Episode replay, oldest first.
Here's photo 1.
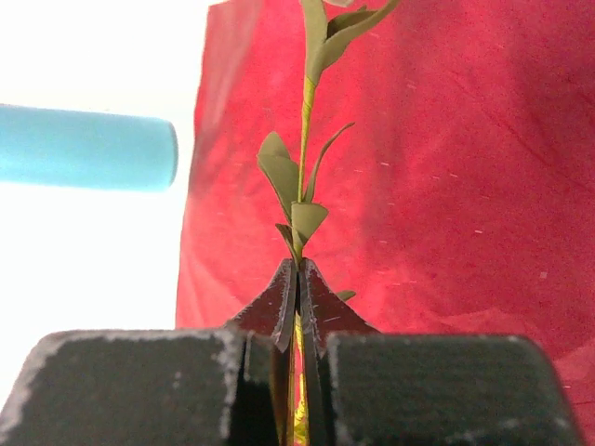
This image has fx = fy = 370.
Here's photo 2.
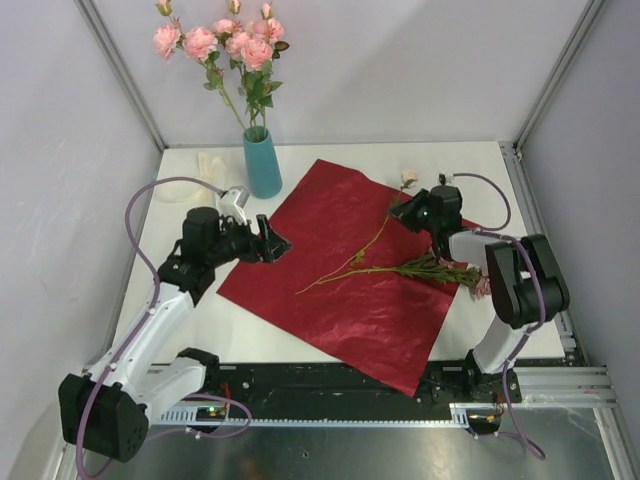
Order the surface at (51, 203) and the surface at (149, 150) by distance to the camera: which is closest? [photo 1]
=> the surface at (149, 150)
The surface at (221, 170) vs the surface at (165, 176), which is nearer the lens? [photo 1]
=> the surface at (221, 170)
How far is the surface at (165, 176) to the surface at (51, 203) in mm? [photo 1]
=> 322 mm
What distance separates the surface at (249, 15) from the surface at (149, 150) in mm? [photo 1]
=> 211 mm
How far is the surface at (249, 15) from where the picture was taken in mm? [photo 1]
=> 283 mm
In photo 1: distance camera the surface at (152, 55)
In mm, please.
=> 499 mm
